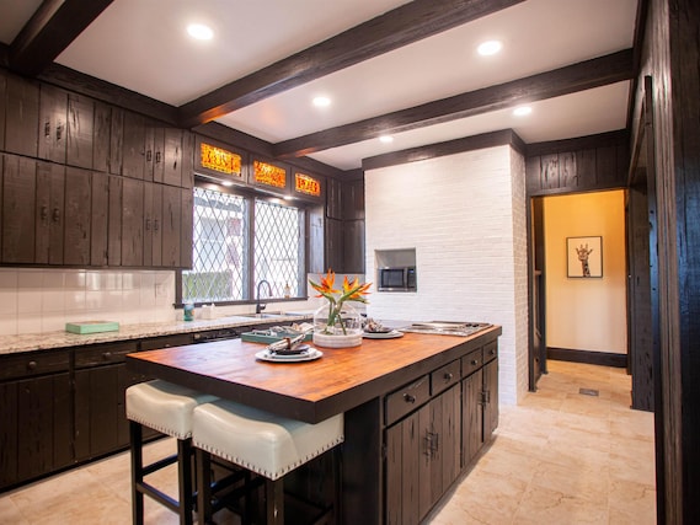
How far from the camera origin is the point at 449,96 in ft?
11.3

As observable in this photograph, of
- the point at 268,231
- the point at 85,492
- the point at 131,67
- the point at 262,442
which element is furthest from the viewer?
the point at 268,231

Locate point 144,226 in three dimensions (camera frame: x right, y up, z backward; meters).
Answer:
(-1.78, 0.31, -3.29)

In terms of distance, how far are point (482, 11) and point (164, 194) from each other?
2831 millimetres

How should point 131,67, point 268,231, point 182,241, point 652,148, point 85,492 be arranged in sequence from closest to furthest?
point 652,148 → point 85,492 → point 131,67 → point 182,241 → point 268,231

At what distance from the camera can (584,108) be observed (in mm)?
3710

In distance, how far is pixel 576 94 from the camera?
342 cm

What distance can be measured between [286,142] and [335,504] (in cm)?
383

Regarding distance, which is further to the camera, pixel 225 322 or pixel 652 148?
pixel 225 322

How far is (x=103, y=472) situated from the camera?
2.55 m

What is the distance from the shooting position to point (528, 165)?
187 inches

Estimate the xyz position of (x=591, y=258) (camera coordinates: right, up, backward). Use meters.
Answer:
(3.55, 0.06, -5.90)

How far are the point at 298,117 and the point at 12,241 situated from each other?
2.54 metres

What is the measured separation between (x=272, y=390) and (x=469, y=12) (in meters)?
2.14

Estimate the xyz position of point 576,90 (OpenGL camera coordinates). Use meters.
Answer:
(1.71, 1.31, -3.02)

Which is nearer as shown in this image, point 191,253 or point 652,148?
point 652,148

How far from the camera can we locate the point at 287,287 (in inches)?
203

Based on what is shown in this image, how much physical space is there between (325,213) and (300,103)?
206cm

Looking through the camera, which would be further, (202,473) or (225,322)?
(225,322)

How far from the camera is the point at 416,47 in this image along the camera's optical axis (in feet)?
8.76

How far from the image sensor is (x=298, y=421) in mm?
1342

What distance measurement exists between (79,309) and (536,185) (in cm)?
487

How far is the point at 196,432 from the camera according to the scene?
156cm
